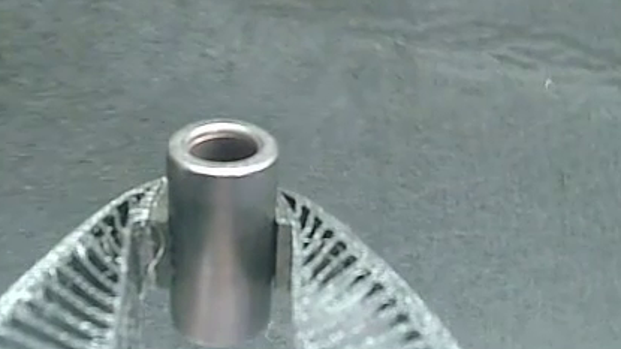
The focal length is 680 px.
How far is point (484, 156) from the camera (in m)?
0.268
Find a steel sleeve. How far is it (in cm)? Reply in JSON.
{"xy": [223, 265], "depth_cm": 11.8}
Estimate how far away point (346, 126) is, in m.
0.259
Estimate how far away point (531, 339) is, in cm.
25.5
